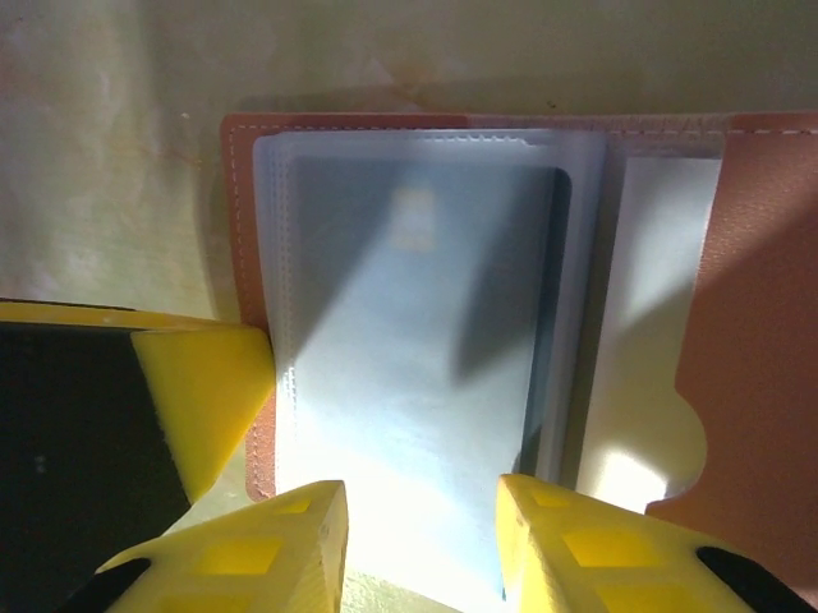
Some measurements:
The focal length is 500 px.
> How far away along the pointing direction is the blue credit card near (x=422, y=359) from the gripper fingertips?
around 1.4 centimeters
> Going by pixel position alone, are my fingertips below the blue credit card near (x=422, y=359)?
yes
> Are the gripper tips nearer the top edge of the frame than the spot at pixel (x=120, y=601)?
yes
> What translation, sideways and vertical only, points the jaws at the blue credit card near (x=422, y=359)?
right 0.0 centimeters, up 2.2 centimeters
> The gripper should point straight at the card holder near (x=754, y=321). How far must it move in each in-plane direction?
right 5.1 centimeters, up 3.8 centimeters
